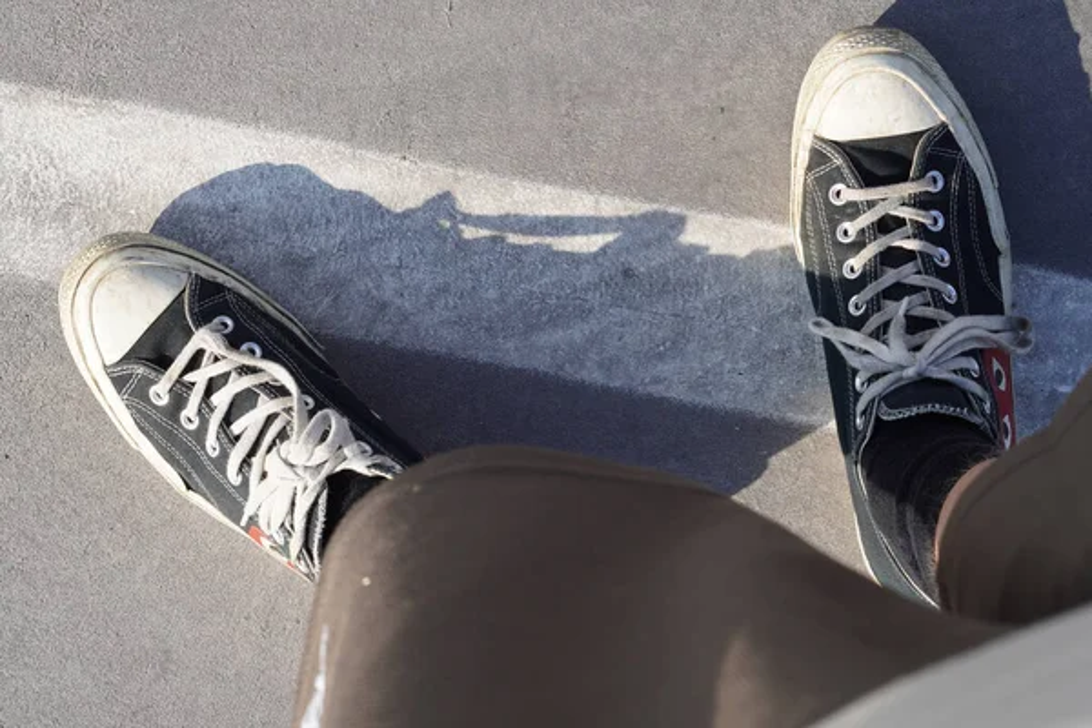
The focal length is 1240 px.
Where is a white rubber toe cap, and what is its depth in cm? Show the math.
Location: (876, 108)
Edge pixels: (821, 113), (929, 102)
Span in pixels = √((929 − 821)² + (113 − 102)²) = 109 px
True span ≈ 5.2 cm
Distance = focal length × true span / span in pixels = 1240 × 5.2 / 109 = 59.2 cm
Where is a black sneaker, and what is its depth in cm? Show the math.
Location: (901, 262)
Edge pixels: (879, 28), (929, 601)
Span in pixels = √((929 − 879)² + (601 − 28)²) = 575 px
True span ≈ 27.7 cm
Distance = focal length × true span / span in pixels = 1240 × 27.7 / 575 = 59.7 cm
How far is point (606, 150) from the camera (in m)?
0.605
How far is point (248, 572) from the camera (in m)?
0.625
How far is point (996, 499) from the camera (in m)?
0.463
